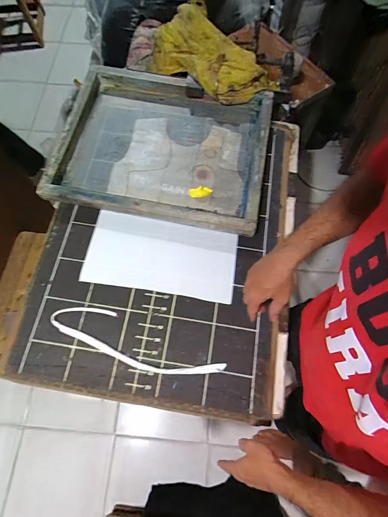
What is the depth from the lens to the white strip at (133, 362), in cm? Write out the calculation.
Edges: (50, 318), (226, 366)
Real size across the line of sight ≈ 40.5 cm
Size in pixels = √((226 - 50)² + (366 - 318)²) = 182 px
Focal length ≈ 290 px
Depth = focal length × real size / size in pixels = 290 × 40.5 / 182 = 64.5 cm
